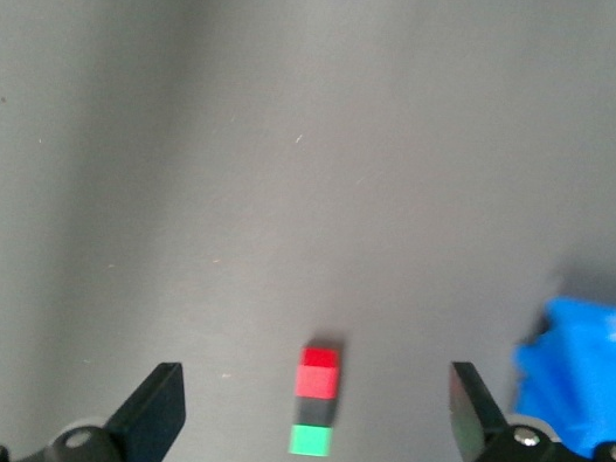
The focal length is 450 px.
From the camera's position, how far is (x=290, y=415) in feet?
1.636

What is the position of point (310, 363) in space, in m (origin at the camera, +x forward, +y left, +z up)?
(0.460, -0.003, -0.133)

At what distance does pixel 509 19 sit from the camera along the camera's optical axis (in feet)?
1.280

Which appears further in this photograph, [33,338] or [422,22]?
[33,338]

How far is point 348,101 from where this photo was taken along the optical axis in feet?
1.361

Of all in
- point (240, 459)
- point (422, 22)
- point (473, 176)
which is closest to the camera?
point (422, 22)

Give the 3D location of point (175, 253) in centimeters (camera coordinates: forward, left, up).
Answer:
(45.8, 13.0, -2.2)

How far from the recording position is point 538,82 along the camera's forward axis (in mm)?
402

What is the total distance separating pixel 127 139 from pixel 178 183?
6.0 centimetres

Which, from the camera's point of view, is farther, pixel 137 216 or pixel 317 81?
pixel 137 216

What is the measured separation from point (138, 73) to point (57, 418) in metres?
0.377

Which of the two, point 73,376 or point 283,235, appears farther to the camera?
point 73,376

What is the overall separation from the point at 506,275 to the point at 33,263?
0.477 meters

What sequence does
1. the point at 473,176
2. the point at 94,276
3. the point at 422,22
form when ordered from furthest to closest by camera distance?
1. the point at 94,276
2. the point at 473,176
3. the point at 422,22

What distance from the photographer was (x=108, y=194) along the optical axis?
447 mm

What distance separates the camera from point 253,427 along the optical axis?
0.504 metres

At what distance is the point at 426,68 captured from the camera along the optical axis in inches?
15.91

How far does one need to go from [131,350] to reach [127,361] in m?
0.014

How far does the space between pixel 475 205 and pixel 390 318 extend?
143 millimetres

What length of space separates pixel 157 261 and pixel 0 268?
0.157m

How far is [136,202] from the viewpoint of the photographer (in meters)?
0.447

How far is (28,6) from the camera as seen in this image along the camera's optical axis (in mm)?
407

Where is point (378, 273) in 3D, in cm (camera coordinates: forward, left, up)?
(45.4, -7.1, -4.2)
